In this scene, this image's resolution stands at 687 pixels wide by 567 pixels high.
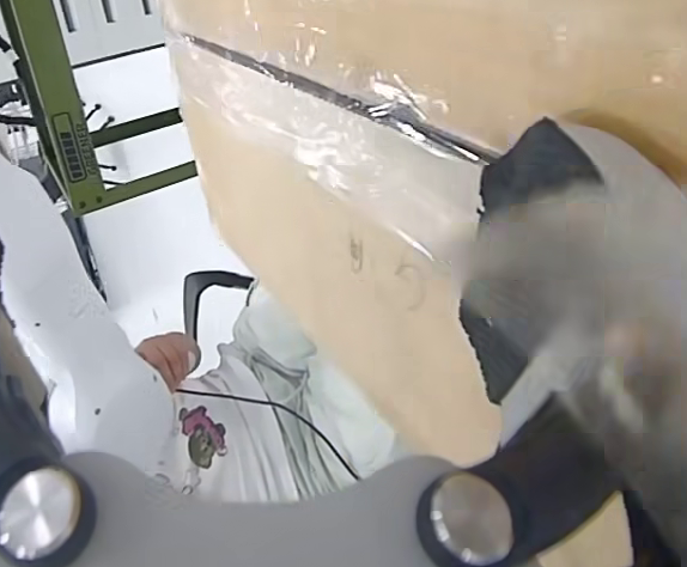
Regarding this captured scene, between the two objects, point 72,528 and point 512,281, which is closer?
point 72,528

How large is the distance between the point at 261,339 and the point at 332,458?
0.197 metres

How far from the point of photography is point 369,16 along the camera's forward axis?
0.394 ft

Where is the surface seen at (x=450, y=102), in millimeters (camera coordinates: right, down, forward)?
(21, -36, 115)

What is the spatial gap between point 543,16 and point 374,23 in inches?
1.75

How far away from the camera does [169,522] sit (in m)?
0.063

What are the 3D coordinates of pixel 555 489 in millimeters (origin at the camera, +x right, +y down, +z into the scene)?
(22, 21, 69)

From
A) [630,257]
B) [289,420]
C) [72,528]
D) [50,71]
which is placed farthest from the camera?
[289,420]

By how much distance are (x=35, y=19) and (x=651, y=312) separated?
31.04 inches

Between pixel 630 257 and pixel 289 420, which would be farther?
pixel 289 420

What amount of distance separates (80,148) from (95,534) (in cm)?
81.0

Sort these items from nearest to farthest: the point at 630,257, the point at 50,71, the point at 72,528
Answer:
1. the point at 72,528
2. the point at 630,257
3. the point at 50,71

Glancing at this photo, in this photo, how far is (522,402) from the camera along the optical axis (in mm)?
82

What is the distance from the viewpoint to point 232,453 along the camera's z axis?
0.847 m

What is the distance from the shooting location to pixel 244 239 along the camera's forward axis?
262mm

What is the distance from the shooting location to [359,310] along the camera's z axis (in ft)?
0.654

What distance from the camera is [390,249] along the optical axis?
164mm

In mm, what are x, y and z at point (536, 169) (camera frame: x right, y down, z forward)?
(29, -17, 90)

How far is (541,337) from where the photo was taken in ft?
0.276

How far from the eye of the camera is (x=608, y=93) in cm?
8.6

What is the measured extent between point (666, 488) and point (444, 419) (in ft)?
0.350

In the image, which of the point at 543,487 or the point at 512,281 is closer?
the point at 543,487

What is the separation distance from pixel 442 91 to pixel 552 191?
0.127ft
